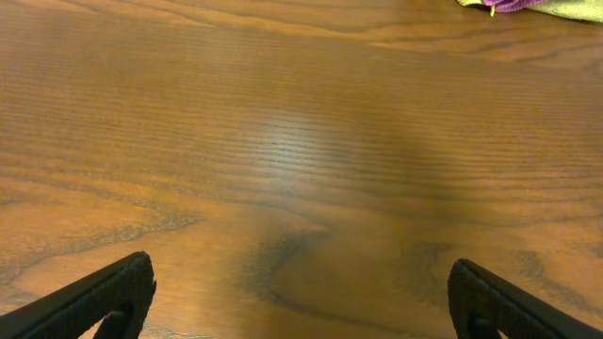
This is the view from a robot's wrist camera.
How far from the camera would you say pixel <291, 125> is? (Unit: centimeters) About 22.8 cm.
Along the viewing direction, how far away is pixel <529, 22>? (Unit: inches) I'd estimate 12.4 in.
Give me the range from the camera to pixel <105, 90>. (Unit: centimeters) I'd estimate 23.1 cm.
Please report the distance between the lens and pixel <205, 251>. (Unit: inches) About 7.1 in from the camera.
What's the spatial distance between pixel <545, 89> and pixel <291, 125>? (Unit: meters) Just about 0.230 m.
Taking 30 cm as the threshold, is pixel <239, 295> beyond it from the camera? No.
